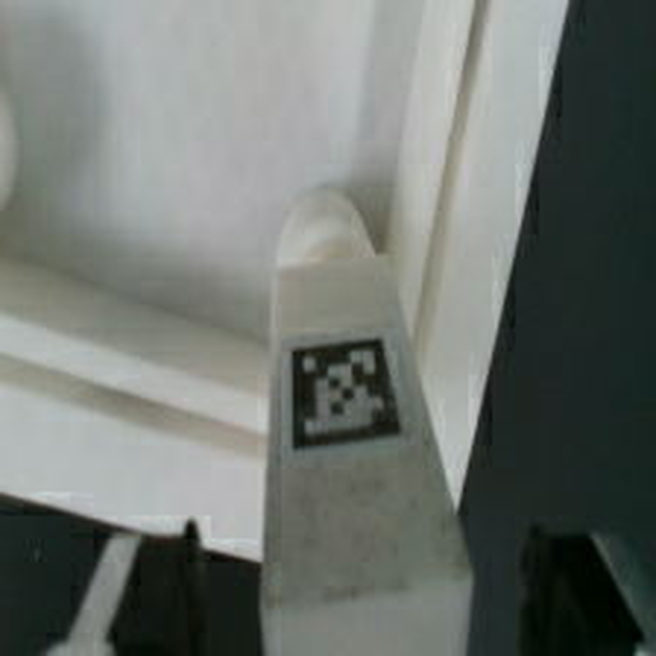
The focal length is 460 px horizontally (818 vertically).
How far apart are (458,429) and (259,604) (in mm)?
91

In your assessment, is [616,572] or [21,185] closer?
[616,572]

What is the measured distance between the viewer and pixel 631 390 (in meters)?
0.182

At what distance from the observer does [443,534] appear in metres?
0.070

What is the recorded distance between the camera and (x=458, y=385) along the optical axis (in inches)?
5.59

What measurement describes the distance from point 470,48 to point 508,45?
0.033 feet

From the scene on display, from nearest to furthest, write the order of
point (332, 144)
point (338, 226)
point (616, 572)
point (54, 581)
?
point (616, 572)
point (338, 226)
point (332, 144)
point (54, 581)

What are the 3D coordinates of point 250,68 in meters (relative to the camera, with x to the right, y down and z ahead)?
(-0.026, -0.045, 0.144)

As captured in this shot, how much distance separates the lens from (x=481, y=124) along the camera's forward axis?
0.127 meters

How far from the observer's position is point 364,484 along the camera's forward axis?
7.7 cm

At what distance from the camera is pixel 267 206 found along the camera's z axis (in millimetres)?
153

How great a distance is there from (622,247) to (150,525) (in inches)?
6.76

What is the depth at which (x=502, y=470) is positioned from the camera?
0.601 feet

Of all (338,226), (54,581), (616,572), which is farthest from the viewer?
(54,581)

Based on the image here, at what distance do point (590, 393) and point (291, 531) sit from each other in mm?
152

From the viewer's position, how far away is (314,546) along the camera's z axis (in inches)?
2.76

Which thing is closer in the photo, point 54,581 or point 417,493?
point 417,493

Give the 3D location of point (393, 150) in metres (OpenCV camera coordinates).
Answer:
(0.020, -0.032, 0.153)

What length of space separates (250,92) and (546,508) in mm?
147

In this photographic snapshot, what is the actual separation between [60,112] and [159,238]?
0.035m

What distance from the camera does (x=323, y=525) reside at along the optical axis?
72 mm

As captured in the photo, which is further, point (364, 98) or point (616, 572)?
point (364, 98)

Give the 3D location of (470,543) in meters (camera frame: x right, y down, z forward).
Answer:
(0.056, 0.050, 0.188)
